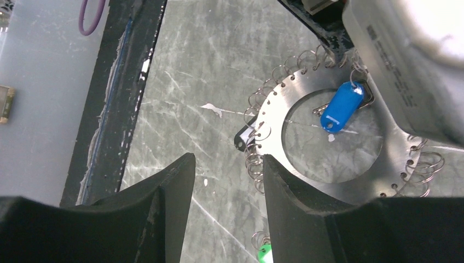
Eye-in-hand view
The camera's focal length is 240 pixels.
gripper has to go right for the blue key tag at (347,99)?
yep
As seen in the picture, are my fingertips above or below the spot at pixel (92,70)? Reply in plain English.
The fingertips appear below the spot at pixel (92,70) in the picture.
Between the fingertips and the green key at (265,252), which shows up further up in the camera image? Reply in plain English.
The fingertips are further up in the camera image.
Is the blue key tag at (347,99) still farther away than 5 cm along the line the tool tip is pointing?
yep
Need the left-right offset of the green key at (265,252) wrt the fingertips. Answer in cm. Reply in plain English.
To be in line with the green key at (265,252), the fingertips should slide 3.4 cm to the right.
